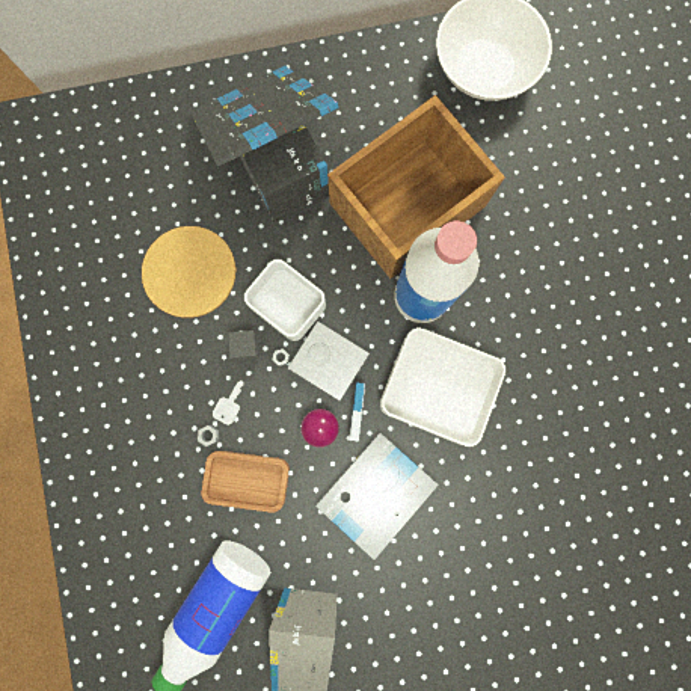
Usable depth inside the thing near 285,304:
29 mm
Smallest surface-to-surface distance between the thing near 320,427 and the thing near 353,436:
13 mm
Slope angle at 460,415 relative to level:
0 degrees
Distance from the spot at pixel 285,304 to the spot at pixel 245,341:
65 mm
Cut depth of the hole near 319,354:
4 mm
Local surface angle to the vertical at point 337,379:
90 degrees
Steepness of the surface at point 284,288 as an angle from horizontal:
0 degrees
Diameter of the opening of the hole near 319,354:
25 mm
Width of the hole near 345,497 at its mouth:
12 mm
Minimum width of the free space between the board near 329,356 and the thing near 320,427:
16 mm
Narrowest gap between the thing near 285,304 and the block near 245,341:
17 mm
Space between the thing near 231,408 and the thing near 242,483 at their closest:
29 mm
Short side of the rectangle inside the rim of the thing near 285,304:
56 mm
